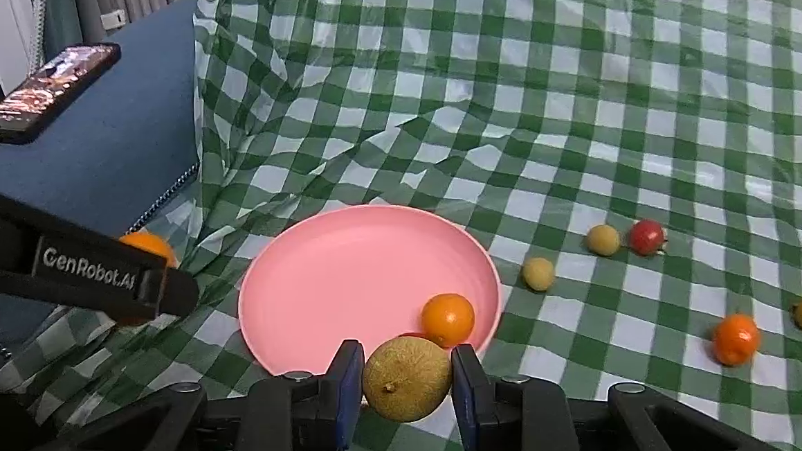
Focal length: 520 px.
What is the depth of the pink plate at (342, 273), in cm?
40.3
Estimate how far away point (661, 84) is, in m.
0.528
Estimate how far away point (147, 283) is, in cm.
12.4
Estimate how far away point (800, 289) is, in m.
0.377
